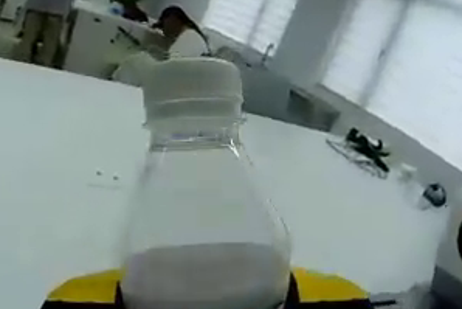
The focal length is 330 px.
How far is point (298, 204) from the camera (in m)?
0.81
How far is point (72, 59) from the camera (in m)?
3.15
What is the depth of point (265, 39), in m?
3.87
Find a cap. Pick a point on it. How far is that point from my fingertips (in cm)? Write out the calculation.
Where the fingertips would meet: pixel (200, 255), depth ≈ 12.4 cm
Cap: pixel (185, 87), depth ≈ 9.3 cm
Forward = object depth - fingertip depth = 9.3 - 12.4 = -3.1 cm
Right of the fingertips ≈ -0.4 cm
Down from the fingertips ≈ -6.2 cm
Straight-line distance = √(forward² + right² + down²) = √((-3.1)² + (-0.4)² + (-6.2)²) = 6.9 cm
